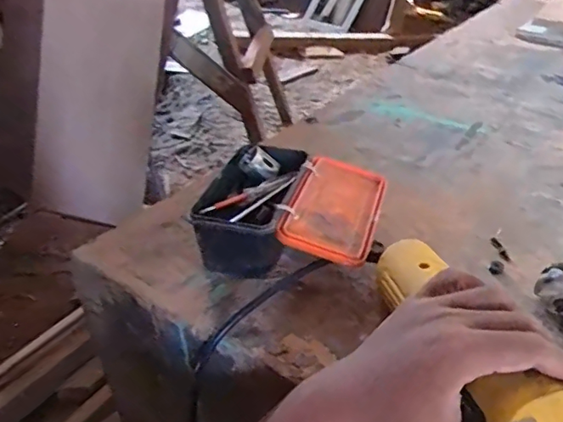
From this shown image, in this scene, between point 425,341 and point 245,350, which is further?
point 245,350

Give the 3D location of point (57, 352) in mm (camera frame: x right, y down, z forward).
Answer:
(-530, 340, 1280)

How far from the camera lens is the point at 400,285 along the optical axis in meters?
0.40

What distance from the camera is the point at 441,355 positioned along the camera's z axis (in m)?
0.29

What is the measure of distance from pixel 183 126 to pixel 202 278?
7.276 ft

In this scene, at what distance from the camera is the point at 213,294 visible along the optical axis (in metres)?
0.46

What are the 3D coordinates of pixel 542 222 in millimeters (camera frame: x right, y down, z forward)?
(281, 12, 536)

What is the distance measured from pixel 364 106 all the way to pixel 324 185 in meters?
0.32

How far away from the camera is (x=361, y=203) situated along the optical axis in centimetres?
50.1

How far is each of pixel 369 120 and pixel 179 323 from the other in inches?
17.34

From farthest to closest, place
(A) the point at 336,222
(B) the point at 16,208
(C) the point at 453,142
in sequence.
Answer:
(B) the point at 16,208 → (C) the point at 453,142 → (A) the point at 336,222

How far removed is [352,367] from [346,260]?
4.31 inches

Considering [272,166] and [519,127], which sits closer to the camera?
[272,166]

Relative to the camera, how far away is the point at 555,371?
28.4 cm

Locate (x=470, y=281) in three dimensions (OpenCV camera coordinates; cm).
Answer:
(12.8, 4.8, 33.9)

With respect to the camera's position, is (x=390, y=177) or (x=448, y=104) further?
(x=448, y=104)

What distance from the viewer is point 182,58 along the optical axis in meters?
1.88

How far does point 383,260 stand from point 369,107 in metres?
0.42

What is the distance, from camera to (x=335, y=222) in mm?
466

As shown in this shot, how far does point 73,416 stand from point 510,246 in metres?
1.07

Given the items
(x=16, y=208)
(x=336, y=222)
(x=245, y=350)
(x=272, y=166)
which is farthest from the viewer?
(x=16, y=208)

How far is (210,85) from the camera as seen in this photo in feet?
6.53

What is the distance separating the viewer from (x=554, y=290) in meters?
0.40
